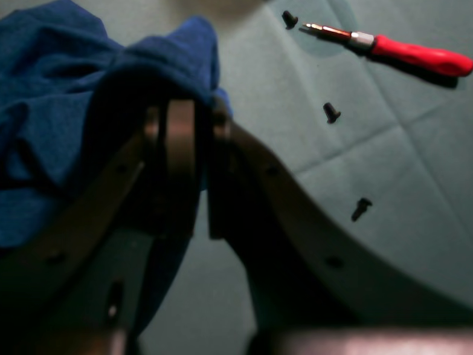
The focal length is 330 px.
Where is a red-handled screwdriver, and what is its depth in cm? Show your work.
Position in the image: (443, 62)
Opposite edges: (305, 27), (472, 69)
Apparent span = √((472 − 305)² + (69 − 27)²) = 172 px
Physical span ≈ 14.5 cm
Distance = focal length × physical span / apparent span = 330 × 14.5 / 172 = 27.8 cm
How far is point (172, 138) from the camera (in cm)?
9.3
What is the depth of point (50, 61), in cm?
23.5
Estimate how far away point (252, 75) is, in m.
0.267
